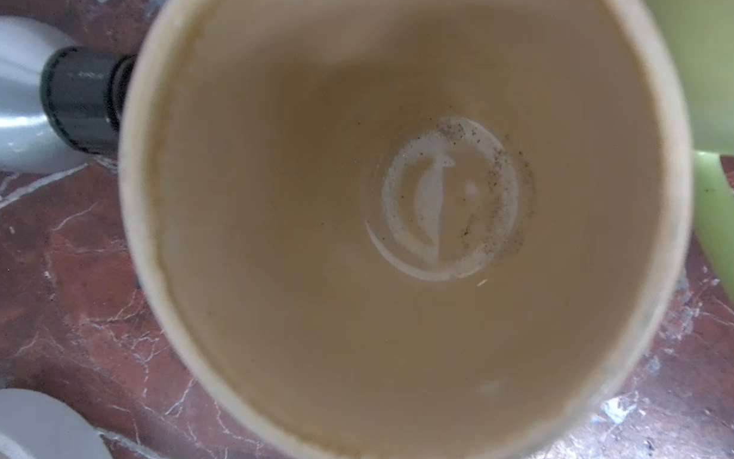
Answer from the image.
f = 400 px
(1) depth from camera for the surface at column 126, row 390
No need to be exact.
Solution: 19 cm
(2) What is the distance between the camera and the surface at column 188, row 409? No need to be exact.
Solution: 18 cm
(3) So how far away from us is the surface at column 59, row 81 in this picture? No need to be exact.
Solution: 13 cm
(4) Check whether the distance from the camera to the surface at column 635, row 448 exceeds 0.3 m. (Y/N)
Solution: N
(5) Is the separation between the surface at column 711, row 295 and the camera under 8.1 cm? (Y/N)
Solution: N
